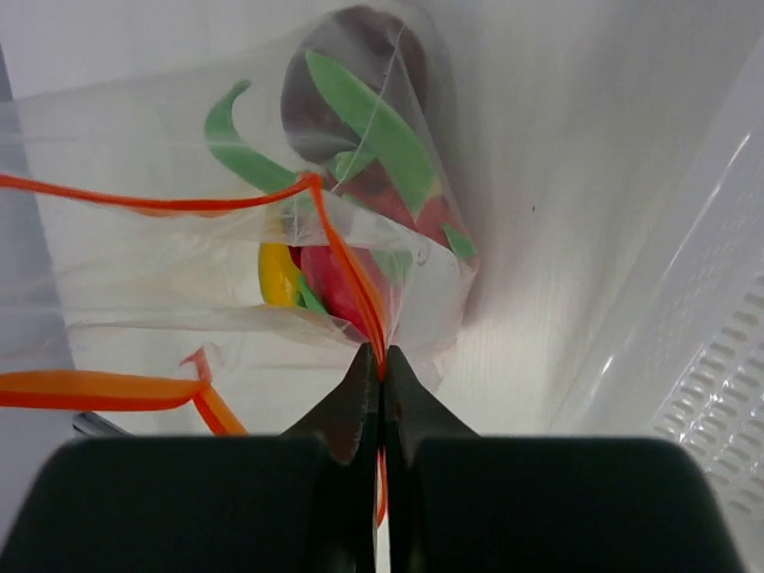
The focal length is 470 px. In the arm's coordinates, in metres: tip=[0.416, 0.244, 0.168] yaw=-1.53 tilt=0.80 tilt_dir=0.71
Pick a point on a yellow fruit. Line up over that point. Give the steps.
Yellow fruit: at (279, 275)
Where the gripper would land: (524, 264)
Error right in the image ≈ -0.142 m
Error up in the image ≈ -0.012 m
Image right, in the arm's axes = (cos(yaw), sin(yaw)) = (cos(-1.53), sin(-1.53)) = (0.041, -0.999)
Image up, in the arm's axes = (-sin(yaw), cos(yaw)) = (0.999, 0.041)
Move = error right × image right + error up × image up = -0.142 × (0.041, -0.999) + (-0.012) × (0.999, 0.041) = (-0.018, 0.141) m
Goal = tip + move = (0.416, 0.244) + (-0.018, 0.141) = (0.398, 0.385) m
Distance to move = √((-0.018)² + 0.141²) = 0.142 m
Lined up before moving (within 0.02 m)? 0.142 ≥ 0.02, so no
